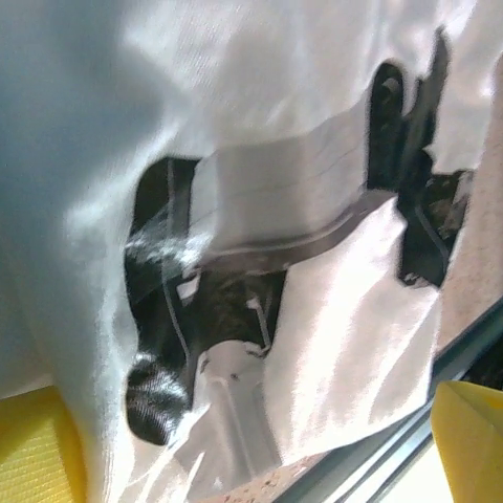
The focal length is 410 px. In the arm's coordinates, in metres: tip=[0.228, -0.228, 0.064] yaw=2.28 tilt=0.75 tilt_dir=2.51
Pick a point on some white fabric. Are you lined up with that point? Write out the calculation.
White fabric: at (67, 94)
Spot straight below the gripper: (195, 346)
Offset right in the image ≈ -0.026 m
Offset up in the image ≈ 0.066 m
Image right, in the arm's axes = (cos(yaw), sin(yaw)) = (cos(2.28), sin(2.28)) = (-0.651, 0.759)
Image up, in the arm's axes = (-sin(yaw), cos(yaw)) = (-0.759, -0.651)
Move = offset right × image right + offset up × image up = -0.026 × (-0.651, 0.759) + 0.066 × (-0.759, -0.651) = (-0.033, -0.063) m
Goal = tip + move = (0.228, -0.228) + (-0.033, -0.063) = (0.195, -0.291) m
Distance to move = √((-0.033)² + (-0.063)²) = 0.071 m
Lined up (within 0.02 m)? 0.071 ≥ 0.02, so no
